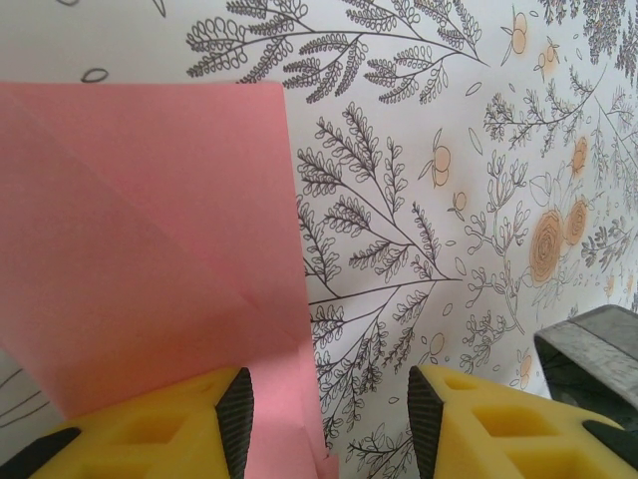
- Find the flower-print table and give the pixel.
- (419, 160)
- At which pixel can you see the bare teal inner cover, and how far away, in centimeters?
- Not in this picture
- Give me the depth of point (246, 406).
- Approx. 8.9 cm
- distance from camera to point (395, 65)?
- Approx. 11.2 cm
